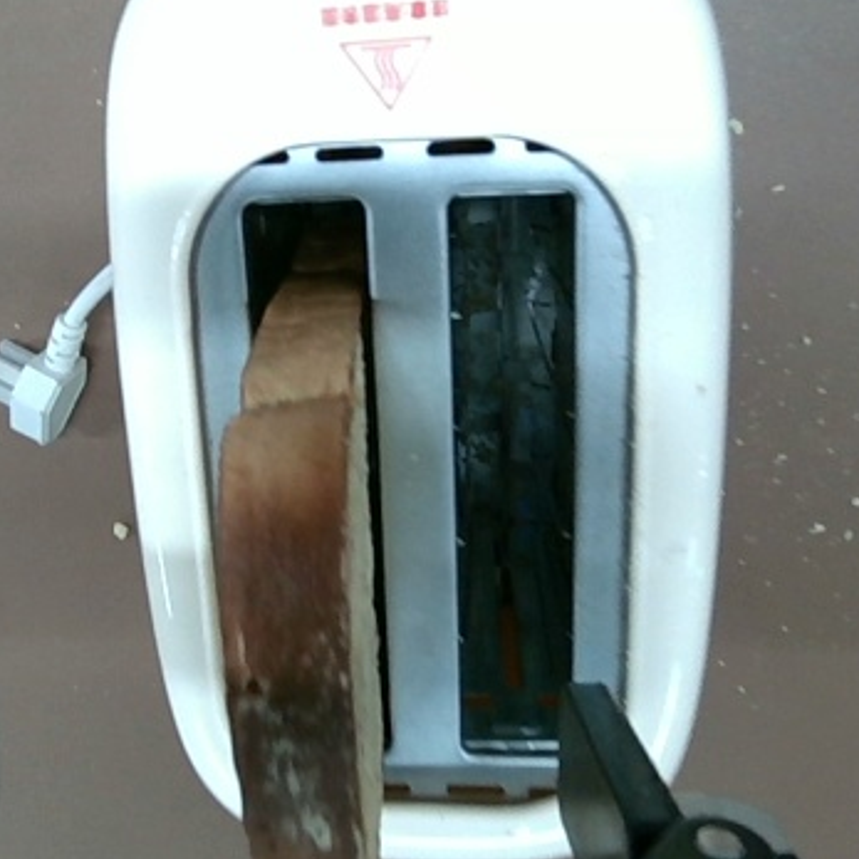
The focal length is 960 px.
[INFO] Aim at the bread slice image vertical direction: Up.
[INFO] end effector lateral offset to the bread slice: 0.4 cm right.
